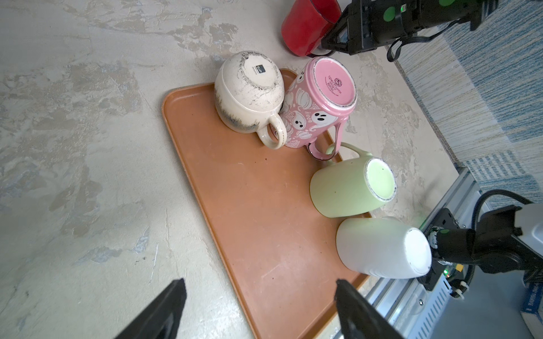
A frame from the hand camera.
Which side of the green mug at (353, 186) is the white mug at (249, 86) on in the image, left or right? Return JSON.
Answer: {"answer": "left"}
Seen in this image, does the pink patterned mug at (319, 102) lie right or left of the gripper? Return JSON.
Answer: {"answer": "right"}
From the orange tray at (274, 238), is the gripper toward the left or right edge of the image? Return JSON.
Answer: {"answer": "left"}
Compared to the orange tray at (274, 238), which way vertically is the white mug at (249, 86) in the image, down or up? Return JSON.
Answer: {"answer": "up"}
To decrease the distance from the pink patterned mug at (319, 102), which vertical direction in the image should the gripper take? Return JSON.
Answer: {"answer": "up"}
